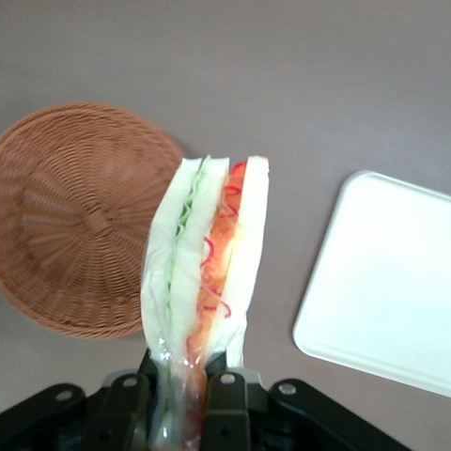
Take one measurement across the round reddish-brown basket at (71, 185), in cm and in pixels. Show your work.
True size: about 29.2 cm
Opposite edges: (41, 324), (94, 103)
Apparent size = sqrt((94 - 41)^2 + (324 - 103)^2) = 227 px
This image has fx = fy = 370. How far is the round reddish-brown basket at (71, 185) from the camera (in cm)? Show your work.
Depth = focal length * true size / apparent size = 370 * 29.2 / 227 = 47.6 cm
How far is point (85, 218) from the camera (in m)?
0.493
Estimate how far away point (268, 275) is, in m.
0.509
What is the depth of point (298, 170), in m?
0.487
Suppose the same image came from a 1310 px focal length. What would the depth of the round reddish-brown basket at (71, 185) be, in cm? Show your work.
Depth = focal length * true size / apparent size = 1310 * 29.2 / 227 = 168.5 cm
